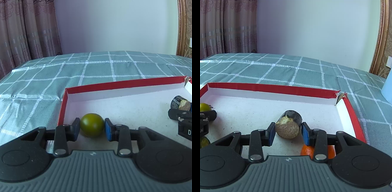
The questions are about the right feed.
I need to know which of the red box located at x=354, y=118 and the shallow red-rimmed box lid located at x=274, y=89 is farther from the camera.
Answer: the shallow red-rimmed box lid
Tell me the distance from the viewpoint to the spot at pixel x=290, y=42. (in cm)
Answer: 101.9 cm
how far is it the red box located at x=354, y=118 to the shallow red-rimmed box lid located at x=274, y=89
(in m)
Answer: 0.164 m
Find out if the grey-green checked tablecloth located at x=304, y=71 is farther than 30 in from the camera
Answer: no
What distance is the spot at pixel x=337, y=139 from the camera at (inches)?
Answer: 3.2 in
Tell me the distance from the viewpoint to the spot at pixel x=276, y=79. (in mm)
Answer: 320 mm
